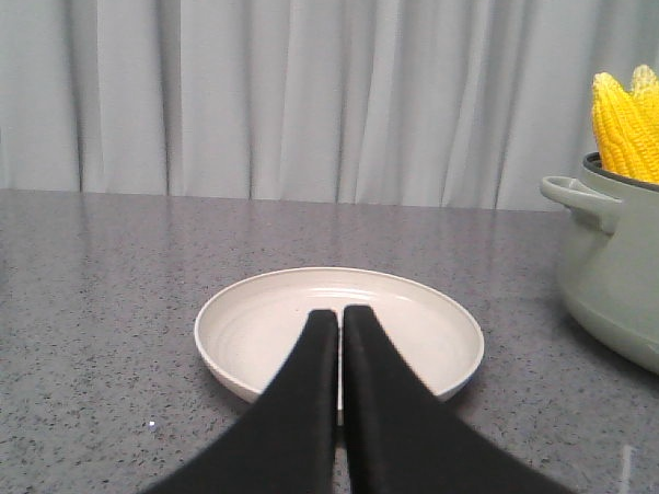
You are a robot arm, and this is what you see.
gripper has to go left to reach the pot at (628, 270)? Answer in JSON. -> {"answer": false}
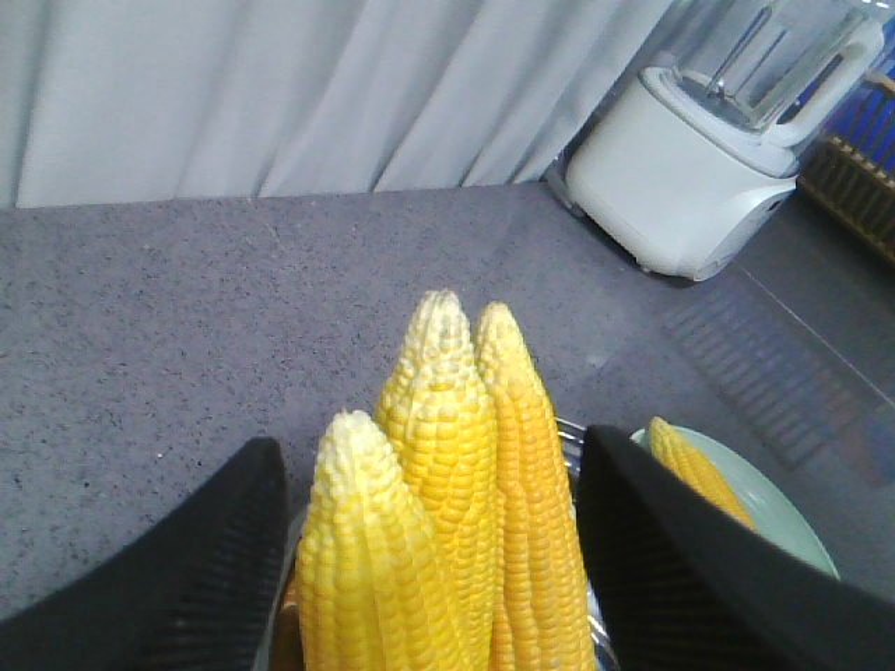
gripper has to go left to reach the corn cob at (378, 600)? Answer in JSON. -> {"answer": true}
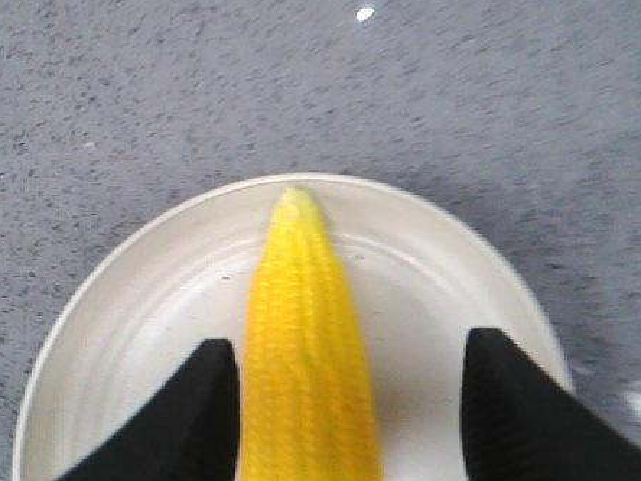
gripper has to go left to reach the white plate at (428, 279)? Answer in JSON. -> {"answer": false}
